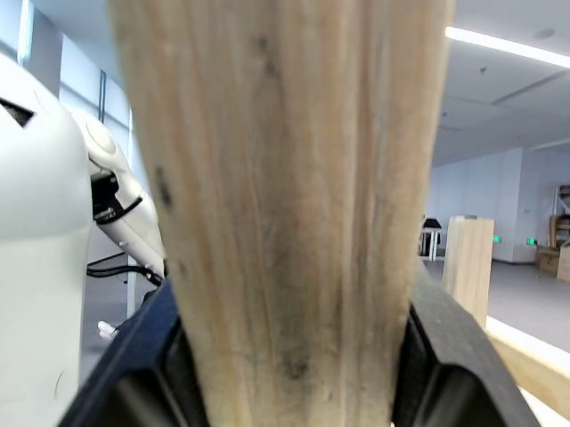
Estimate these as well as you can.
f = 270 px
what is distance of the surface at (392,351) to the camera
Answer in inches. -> The surface at (392,351) sits about 2.4 inches away.
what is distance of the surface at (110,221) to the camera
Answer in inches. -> The surface at (110,221) sits about 13.0 inches away.
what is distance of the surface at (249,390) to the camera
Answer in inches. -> The surface at (249,390) sits about 2.5 inches away.
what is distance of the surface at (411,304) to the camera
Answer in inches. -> The surface at (411,304) sits about 2.5 inches away.
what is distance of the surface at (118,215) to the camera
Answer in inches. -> The surface at (118,215) sits about 13.0 inches away.
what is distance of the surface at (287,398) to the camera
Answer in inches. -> The surface at (287,398) sits about 2.6 inches away.
